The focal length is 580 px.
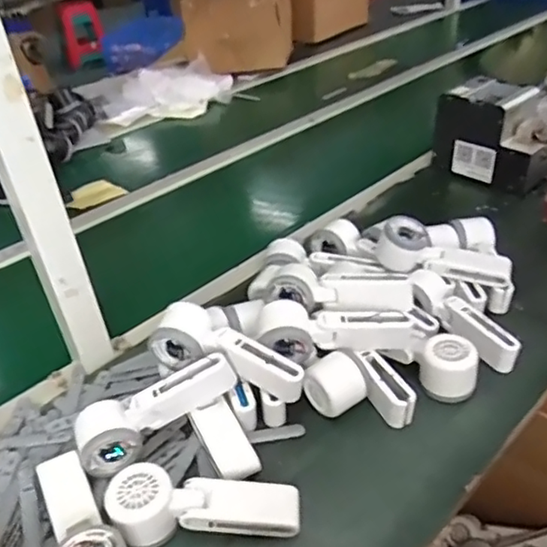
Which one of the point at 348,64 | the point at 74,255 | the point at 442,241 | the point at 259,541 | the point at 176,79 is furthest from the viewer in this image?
the point at 348,64

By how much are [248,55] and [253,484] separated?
4.620ft

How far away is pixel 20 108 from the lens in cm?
52.6

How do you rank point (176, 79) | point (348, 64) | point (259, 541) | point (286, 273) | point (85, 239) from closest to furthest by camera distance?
point (259, 541), point (286, 273), point (176, 79), point (348, 64), point (85, 239)

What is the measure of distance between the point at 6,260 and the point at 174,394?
0.519m

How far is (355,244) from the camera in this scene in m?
0.823

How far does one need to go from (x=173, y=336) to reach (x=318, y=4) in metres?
1.674

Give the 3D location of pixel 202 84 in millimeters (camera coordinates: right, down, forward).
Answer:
(-188, -501, 1533)

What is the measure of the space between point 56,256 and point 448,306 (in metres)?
0.451

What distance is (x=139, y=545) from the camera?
1.628 ft

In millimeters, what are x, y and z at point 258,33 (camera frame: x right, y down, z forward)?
(-43, -674, 1623)

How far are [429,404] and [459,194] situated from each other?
1.626 ft

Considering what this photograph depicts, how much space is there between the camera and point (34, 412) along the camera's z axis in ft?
2.120

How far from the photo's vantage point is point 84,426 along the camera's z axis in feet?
1.874

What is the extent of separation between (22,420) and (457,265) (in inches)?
21.49

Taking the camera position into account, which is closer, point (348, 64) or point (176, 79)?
point (176, 79)

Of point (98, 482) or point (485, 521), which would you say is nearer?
point (98, 482)

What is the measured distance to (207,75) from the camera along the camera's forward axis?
1.559 metres

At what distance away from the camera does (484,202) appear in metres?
0.979

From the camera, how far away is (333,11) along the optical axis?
1.985 m

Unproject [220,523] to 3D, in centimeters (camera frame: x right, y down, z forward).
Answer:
(-4.6, 21.7, 50.2)

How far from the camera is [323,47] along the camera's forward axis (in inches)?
79.88

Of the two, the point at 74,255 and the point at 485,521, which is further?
the point at 485,521
